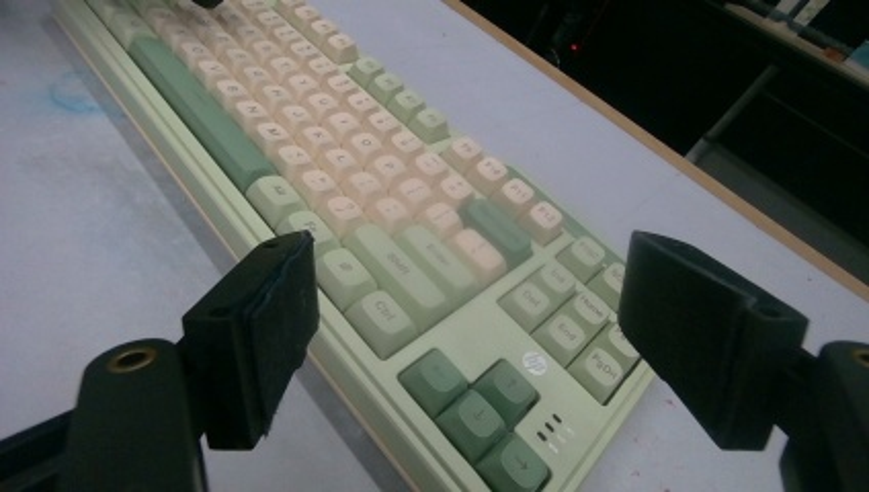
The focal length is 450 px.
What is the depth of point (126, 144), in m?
0.21
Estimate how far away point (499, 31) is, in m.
0.58
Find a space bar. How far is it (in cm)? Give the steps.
Location: (234, 150)
Endpoints: (184, 123), (213, 99)
Span in pixels = sqrt((213 - 184)^2 + (123 - 99)^2) = 38 px
Actual span ≈ 1.8 cm
Depth = focal length * actual span / span in pixels = 450 * 1.8 / 38 = 21.3 cm
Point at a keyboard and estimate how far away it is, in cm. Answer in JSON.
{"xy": [480, 363], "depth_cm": 16.6}
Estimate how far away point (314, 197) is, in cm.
19.0
